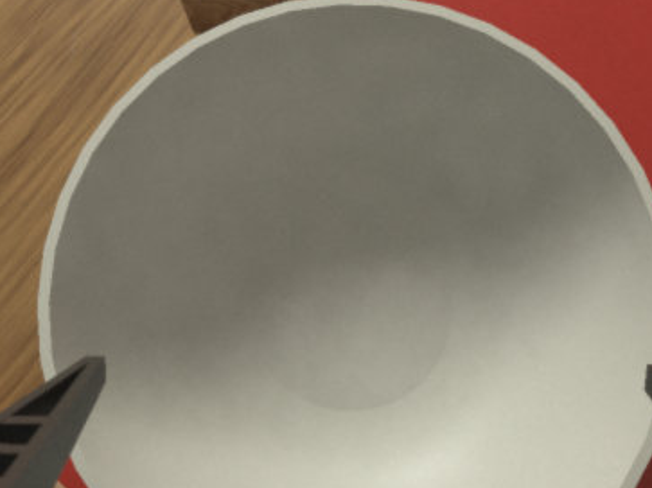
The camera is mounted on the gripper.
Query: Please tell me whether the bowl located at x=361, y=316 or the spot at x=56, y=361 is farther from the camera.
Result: I think the bowl located at x=361, y=316.
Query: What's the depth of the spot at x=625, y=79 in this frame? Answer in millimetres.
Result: Maybe 279mm.
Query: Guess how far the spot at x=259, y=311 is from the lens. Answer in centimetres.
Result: Estimated at 26cm.
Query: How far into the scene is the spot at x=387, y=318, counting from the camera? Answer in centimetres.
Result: Maybe 26cm.
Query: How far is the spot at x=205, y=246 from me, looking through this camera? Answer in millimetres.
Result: 262mm.
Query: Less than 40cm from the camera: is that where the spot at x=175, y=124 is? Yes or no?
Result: yes
